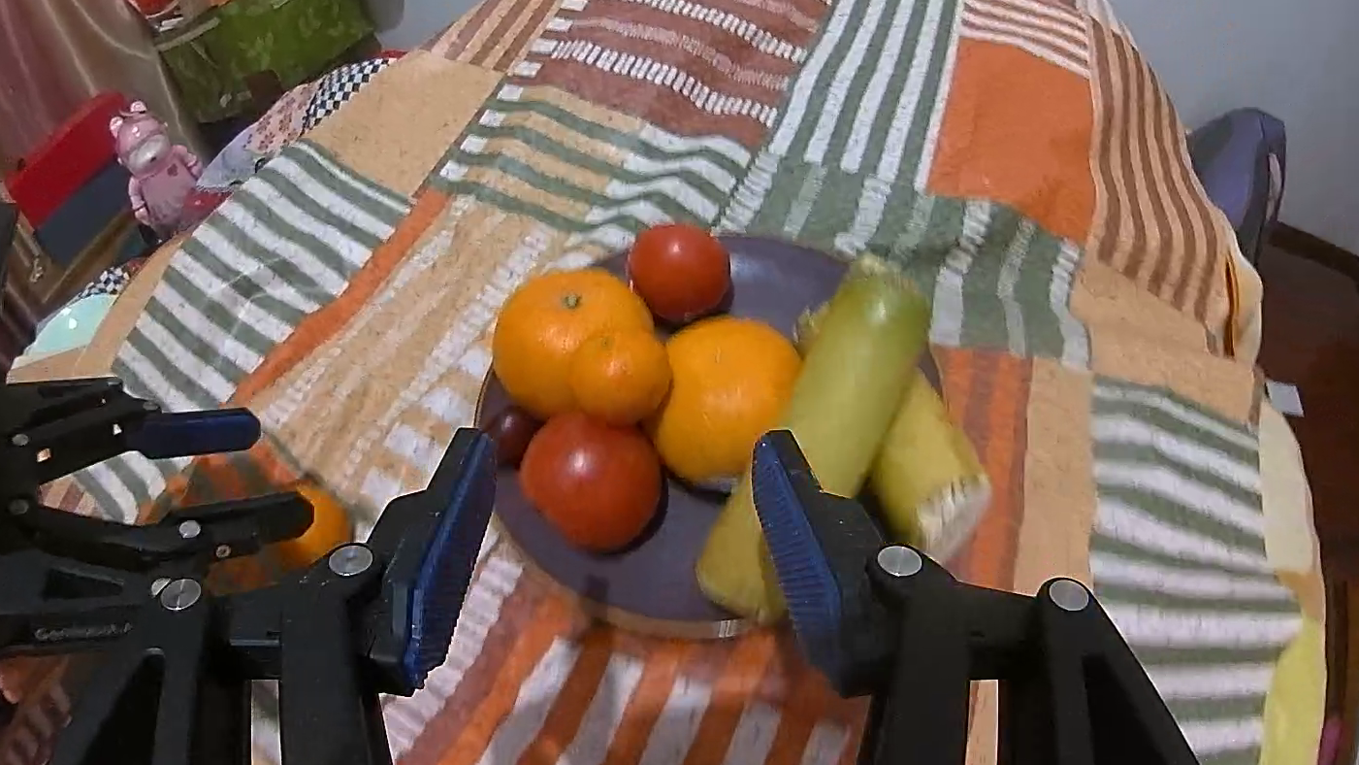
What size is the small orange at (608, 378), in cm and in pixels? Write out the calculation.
Physical size ≈ 3.3 cm
Edges: (570, 384), (668, 370)
Size in pixels = √((668 - 570)² + (384 - 370)²) = 99 px
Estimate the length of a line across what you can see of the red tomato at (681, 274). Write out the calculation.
Physical size ≈ 4.6 cm
Edges: (628, 274), (729, 274)
Size in pixels = 729 - 628 = 101 px
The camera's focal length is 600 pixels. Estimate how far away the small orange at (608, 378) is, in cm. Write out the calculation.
Distance from the camera = focal length · physical size / size in pixels = 600 · 3.3 / 99 = 20.0 cm
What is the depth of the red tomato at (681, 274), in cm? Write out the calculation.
Distance from the camera = focal length · physical size / size in pixels = 600 · 4.6 / 101 = 27.3 cm
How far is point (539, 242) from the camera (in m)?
0.34
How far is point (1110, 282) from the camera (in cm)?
27.2
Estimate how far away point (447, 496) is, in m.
0.09
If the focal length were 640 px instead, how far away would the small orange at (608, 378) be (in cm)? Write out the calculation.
Distance from the camera = focal length · physical size / size in pixels = 640 · 3.3 / 99 = 21.3 cm
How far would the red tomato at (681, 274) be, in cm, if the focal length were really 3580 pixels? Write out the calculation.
Distance from the camera = focal length · physical size / size in pixels = 3580 · 4.6 / 101 = 163.0 cm
